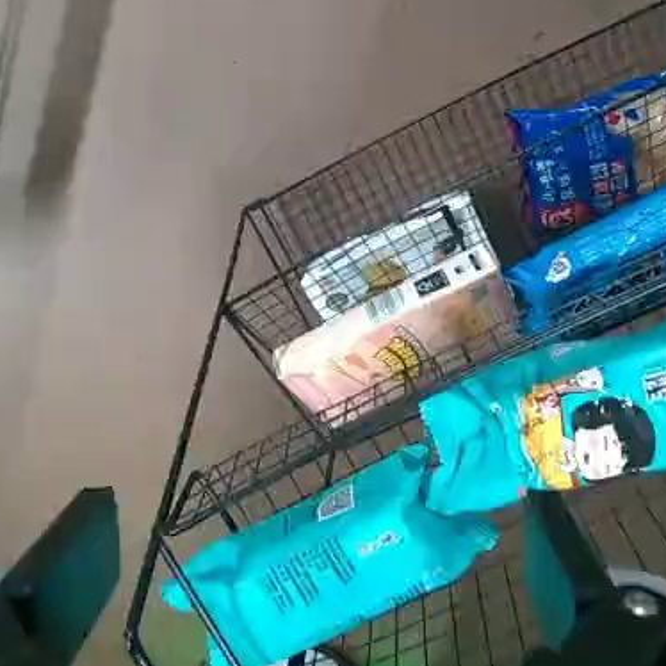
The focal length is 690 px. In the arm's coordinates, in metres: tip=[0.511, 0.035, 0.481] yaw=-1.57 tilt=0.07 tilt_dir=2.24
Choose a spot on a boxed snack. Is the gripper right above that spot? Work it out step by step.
Boxed snack: pixel (390, 305)
Spot straight below the gripper: (382, 239)
Error right in the image ≈ 0.009 m
Error up in the image ≈ -0.021 m
Image right, in the arm's axes = (cos(yaw), sin(yaw)) = (cos(-1.57), sin(-1.57)) = (0.001, -1.000)
Image up, in the arm's axes = (-sin(yaw), cos(yaw)) = (1.000, 0.001)
Move = error right × image right + error up × image up = 0.009 × (0.001, -1.000) + (-0.021) × (1.000, 0.001) = (-0.021, -0.009) m
Target = tip + move = (0.511, 0.035) + (-0.021, -0.009) = (0.490, 0.026) m
Distance to move = √((-0.021)² + (-0.009)²) = 0.023 m
Lined up (within 0.02 m)? 0.023 ≥ 0.02, so no
